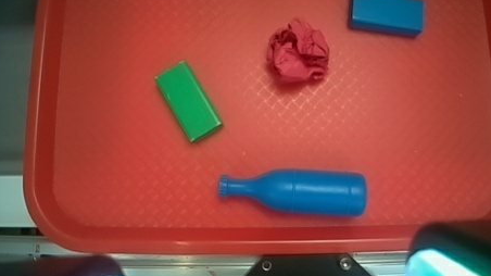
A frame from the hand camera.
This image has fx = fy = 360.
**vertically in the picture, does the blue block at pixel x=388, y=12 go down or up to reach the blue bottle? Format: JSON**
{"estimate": "down"}

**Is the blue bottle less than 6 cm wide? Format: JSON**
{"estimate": true}

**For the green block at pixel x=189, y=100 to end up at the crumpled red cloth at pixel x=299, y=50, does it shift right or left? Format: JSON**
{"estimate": "right"}

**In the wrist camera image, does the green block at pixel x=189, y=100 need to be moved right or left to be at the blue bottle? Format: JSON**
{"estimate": "right"}

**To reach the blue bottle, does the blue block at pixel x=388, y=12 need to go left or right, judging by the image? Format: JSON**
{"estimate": "left"}

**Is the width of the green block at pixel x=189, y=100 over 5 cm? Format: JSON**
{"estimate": false}

